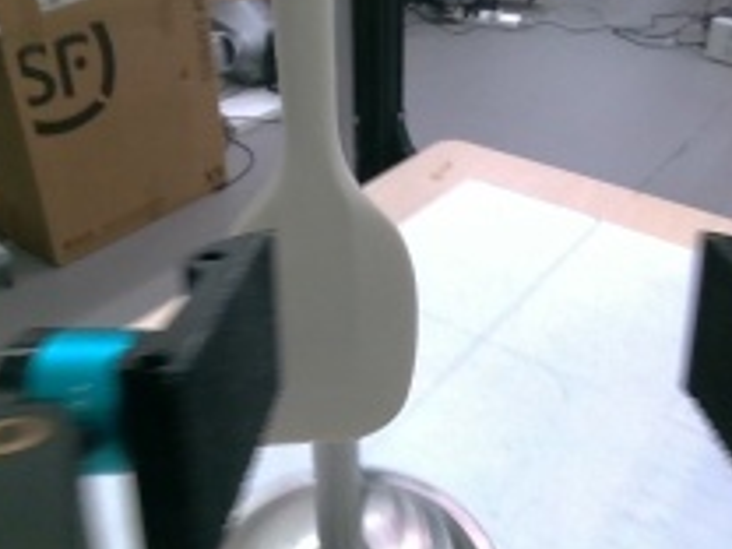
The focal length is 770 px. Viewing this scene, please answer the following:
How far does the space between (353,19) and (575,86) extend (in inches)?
63.54

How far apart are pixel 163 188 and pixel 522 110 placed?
4.142 feet

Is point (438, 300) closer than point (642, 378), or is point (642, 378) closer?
point (642, 378)

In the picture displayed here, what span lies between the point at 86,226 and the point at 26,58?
41.3 cm

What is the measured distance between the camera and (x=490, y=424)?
0.439m

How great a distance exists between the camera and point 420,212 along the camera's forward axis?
2.128 ft

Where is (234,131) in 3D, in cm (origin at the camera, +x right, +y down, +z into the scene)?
(-40.4, -44.3, 238.6)

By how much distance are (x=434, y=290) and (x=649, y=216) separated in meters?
0.231

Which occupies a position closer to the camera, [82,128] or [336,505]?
[336,505]

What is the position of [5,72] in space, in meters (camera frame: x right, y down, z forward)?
(-0.703, -0.398, 1.524)

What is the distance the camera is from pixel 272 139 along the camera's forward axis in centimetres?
234.9

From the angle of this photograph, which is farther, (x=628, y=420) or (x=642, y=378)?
(x=642, y=378)

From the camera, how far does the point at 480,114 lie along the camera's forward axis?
2560 mm

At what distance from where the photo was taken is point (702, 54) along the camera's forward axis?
305.7cm

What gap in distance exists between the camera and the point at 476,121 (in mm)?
2503

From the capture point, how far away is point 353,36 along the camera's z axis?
4.556 ft

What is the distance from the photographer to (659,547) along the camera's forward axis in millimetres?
366

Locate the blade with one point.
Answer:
[332,290]
